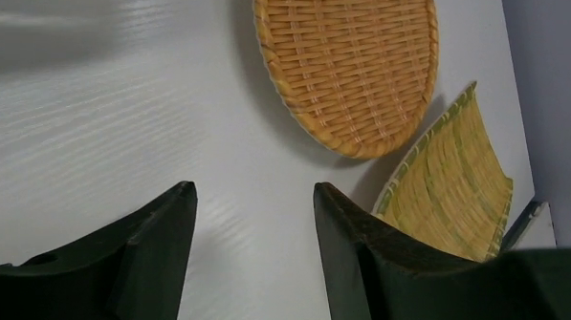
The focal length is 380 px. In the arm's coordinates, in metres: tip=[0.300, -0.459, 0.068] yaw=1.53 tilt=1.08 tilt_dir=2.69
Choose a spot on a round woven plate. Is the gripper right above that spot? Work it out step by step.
Round woven plate: at (344, 8)
Where the gripper would land: (193, 184)
Offset right in the picture ≈ 0.104 m
Offset up in the picture ≈ 0.115 m
Picture right, in the arm's axes = (cos(yaw), sin(yaw)) = (cos(1.53), sin(1.53)) = (0.041, 0.999)
Picture up, in the arm's axes = (-sin(yaw), cos(yaw)) = (-0.999, 0.041)
Move = offset right × picture right + offset up × picture up = 0.104 × (0.041, 0.999) + 0.115 × (-0.999, 0.041) = (-0.111, 0.109) m
New position = tip + move = (0.300, -0.459) + (-0.111, 0.109) = (0.189, -0.350) m
Distance to move = √((-0.111)² + 0.109²) = 0.156 m
Lined up (within 0.02 m)? 0.156 ≥ 0.02, so no
